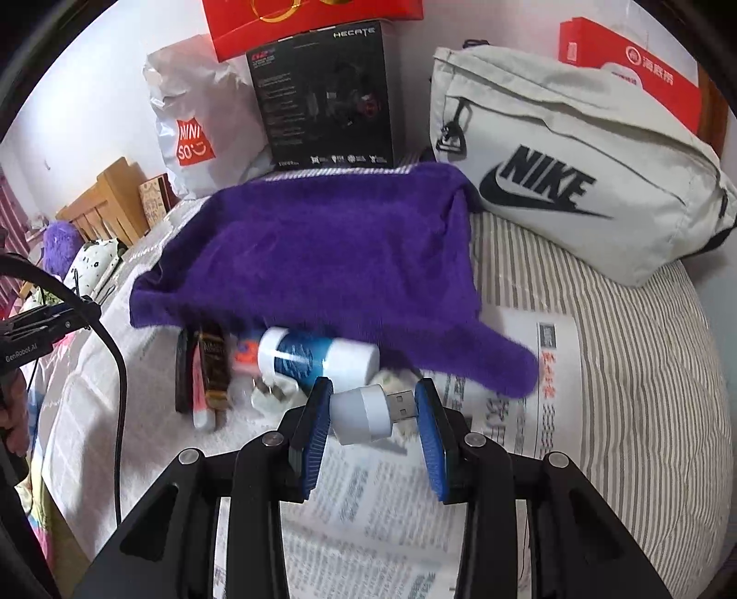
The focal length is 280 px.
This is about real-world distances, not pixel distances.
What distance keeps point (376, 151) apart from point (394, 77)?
0.401 ft

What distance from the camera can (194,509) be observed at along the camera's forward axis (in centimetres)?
4.5

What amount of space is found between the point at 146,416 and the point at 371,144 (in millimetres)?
429

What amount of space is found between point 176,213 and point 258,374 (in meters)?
0.443

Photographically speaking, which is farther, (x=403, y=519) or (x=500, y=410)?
(x=500, y=410)

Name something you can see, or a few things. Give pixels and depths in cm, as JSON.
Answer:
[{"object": "white USB light", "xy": [368, 409], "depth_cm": 10.5}]

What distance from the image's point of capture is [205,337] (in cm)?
20.3

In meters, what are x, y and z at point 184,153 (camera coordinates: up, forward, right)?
(0.262, 0.329, -0.310)

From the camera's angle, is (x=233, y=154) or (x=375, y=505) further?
(x=233, y=154)

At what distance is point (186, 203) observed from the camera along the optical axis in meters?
0.431

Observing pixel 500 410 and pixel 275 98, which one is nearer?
pixel 500 410

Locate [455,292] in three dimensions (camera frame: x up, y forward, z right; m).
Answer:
(0.014, 0.184, 0.054)

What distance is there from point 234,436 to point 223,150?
1.354 ft

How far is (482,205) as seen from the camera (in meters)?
0.286

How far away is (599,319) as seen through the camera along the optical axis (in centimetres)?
19.3

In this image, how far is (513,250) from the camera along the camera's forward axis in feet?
0.830

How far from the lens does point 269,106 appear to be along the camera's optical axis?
330 mm

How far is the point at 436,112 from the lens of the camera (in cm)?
25.6
